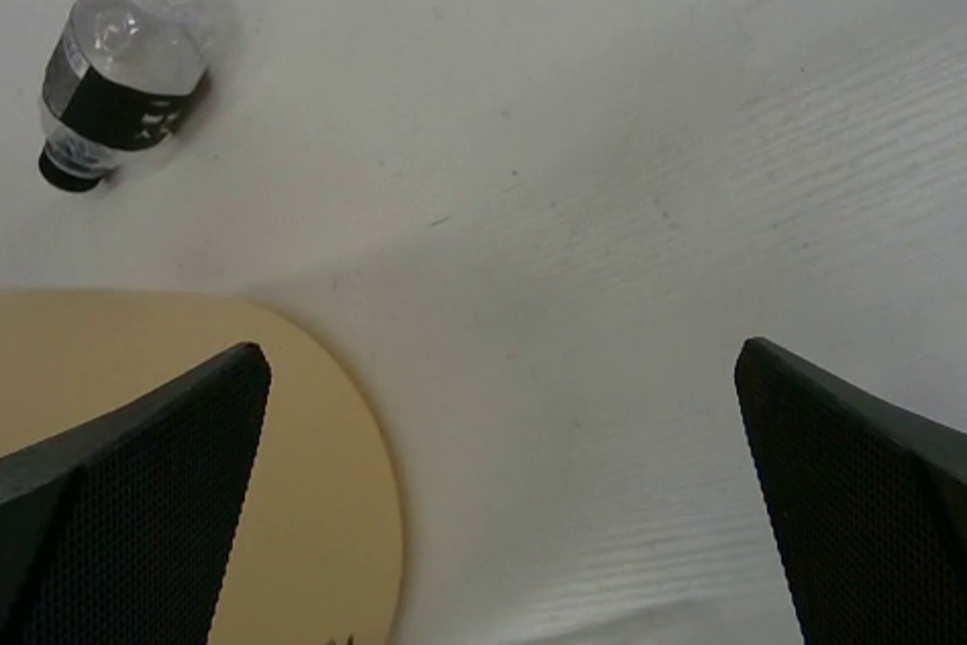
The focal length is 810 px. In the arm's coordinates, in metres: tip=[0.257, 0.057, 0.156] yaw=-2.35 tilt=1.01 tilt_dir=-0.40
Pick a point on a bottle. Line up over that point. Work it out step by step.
Bottle: at (129, 64)
Where the gripper would land: (723, 308)
Error right in the picture ≈ -0.244 m
Error up in the picture ≈ 0.103 m
Picture right, in the arm's axes = (cos(yaw), sin(yaw)) = (cos(-2.35), sin(-2.35)) = (-0.703, -0.711)
Picture up, in the arm's axes = (-sin(yaw), cos(yaw)) = (0.711, -0.703)
Move = error right * picture right + error up * picture up = -0.244 * (-0.703, -0.711) + 0.103 * (0.711, -0.703) = (0.245, 0.101) m
Goal = tip + move = (0.257, 0.057) + (0.245, 0.101) = (0.502, 0.158) m
Distance to move = sqrt(0.245^2 + 0.101^2) = 0.265 m
Lined up before the move (within 0.02 m)? 0.265 >= 0.02, so no
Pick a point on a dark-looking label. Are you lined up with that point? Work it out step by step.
Dark-looking label: at (115, 115)
Where the gripper would land: (723, 308)
Error right in the picture ≈ -0.267 m
Error up in the picture ≈ 0.084 m
Picture right, in the arm's axes = (cos(yaw), sin(yaw)) = (cos(-2.35), sin(-2.35)) = (-0.703, -0.711)
Picture up, in the arm's axes = (-sin(yaw), cos(yaw)) = (0.711, -0.703)
Move = error right * picture right + error up * picture up = -0.267 * (-0.703, -0.711) + 0.084 * (0.711, -0.703) = (0.247, 0.131) m
Goal = tip + move = (0.257, 0.057) + (0.247, 0.131) = (0.504, 0.188) m
Distance to move = sqrt(0.247^2 + 0.131^2) = 0.280 m
Lined up (within 0.02 m)? 0.280 >= 0.02, so no
